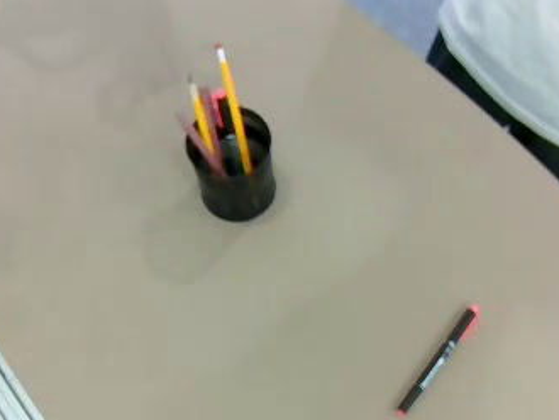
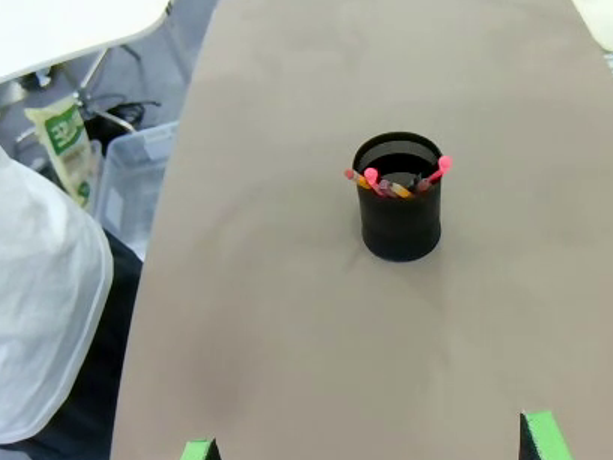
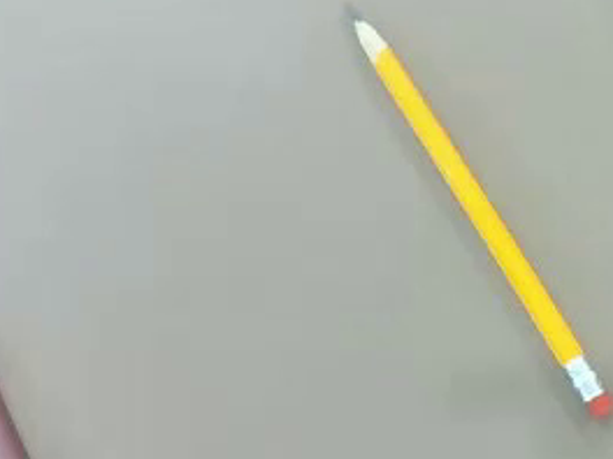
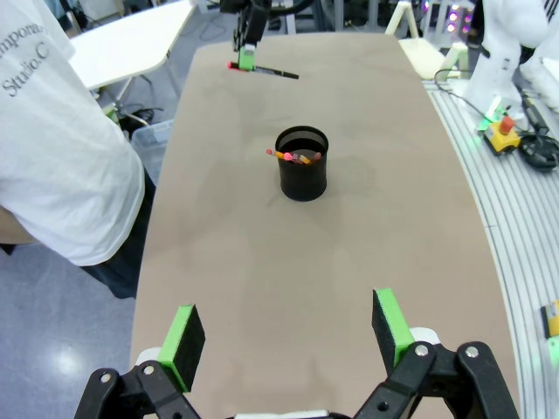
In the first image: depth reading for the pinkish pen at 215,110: 595 millimetres.
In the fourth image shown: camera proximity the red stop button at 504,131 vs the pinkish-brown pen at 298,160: The pinkish-brown pen.
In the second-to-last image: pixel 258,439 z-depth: 262 millimetres.
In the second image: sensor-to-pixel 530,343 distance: 458 millimetres.
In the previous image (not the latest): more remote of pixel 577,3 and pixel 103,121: Pixel 103,121.
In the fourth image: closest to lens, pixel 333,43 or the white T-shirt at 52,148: The white T-shirt at 52,148.
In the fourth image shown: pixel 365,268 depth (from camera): 471 millimetres.
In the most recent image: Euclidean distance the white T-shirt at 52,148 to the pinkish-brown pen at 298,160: 425 millimetres.
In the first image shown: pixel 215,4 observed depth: 798 millimetres.
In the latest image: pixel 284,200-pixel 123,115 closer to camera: Pixel 284,200.
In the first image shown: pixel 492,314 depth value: 603 millimetres.
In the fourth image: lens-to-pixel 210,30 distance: 2800 millimetres.
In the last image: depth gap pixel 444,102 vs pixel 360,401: 452 millimetres.
